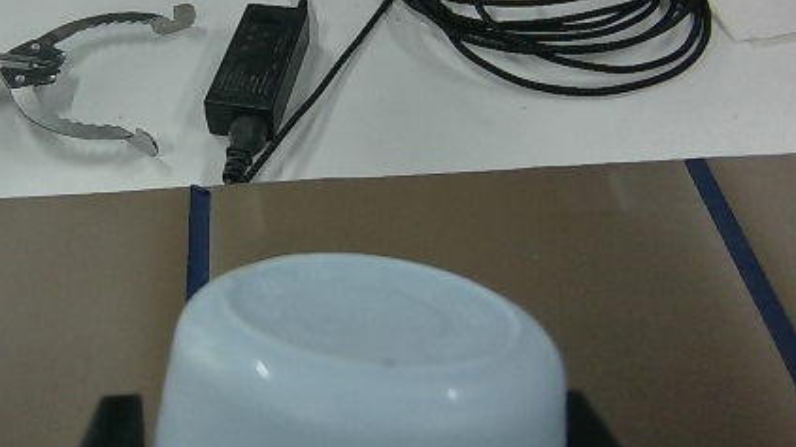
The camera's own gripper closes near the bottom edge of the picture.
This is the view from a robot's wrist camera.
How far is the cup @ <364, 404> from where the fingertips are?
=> 0.046 meters
